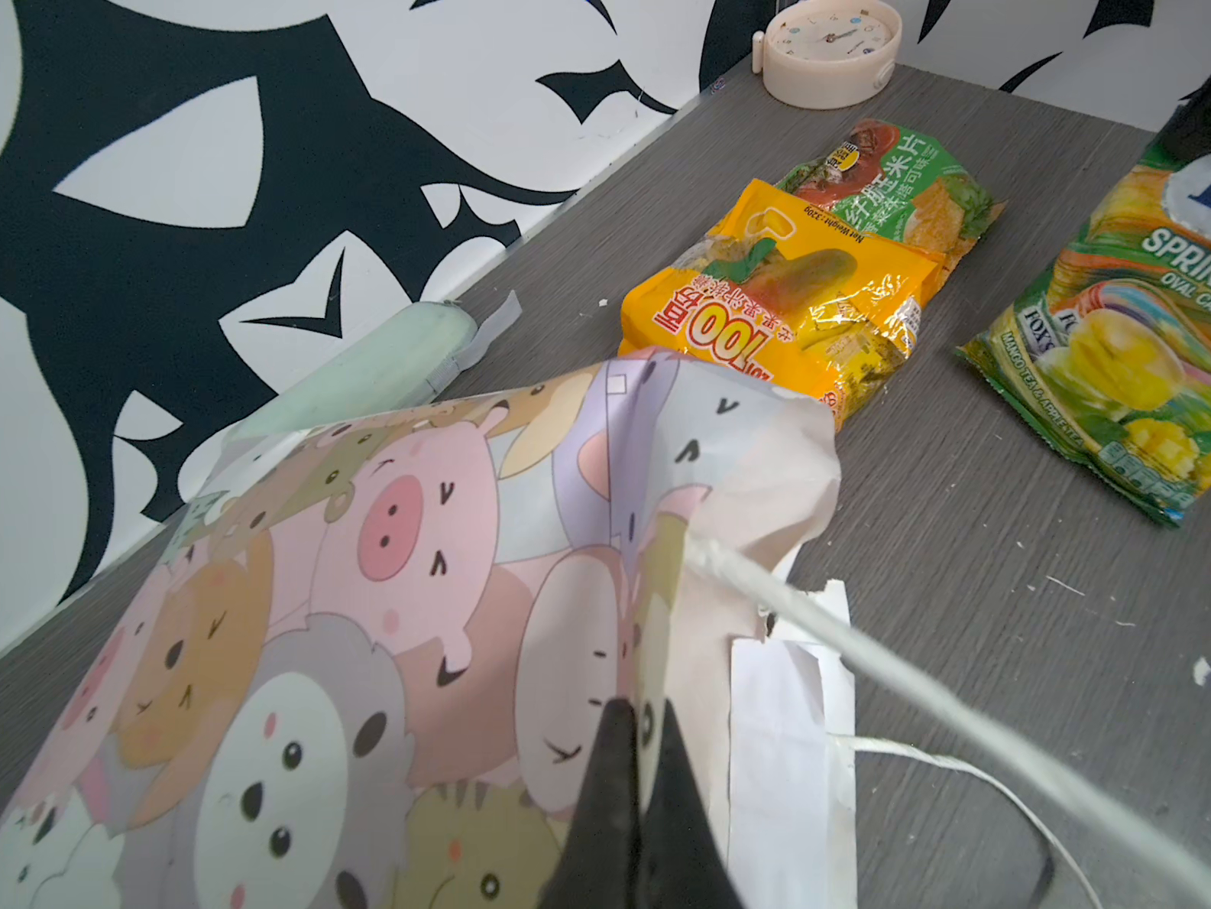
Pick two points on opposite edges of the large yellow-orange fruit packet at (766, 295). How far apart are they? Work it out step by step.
True span ~ 14.7 cm
Edge pixels: (676, 261), (912, 350)
Span in pixels = sqrt((912 - 676)**2 + (350 - 261)**2) = 252 px
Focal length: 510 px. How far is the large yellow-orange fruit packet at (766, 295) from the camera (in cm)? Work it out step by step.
Depth = focal length * true span / span in pixels = 510 * 14.7 / 252 = 29.8 cm
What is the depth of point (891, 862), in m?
0.22
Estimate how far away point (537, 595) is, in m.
0.13
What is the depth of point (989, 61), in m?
0.51
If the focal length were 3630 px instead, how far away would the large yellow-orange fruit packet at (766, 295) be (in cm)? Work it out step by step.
Depth = focal length * true span / span in pixels = 3630 * 14.7 / 252 = 211.8 cm
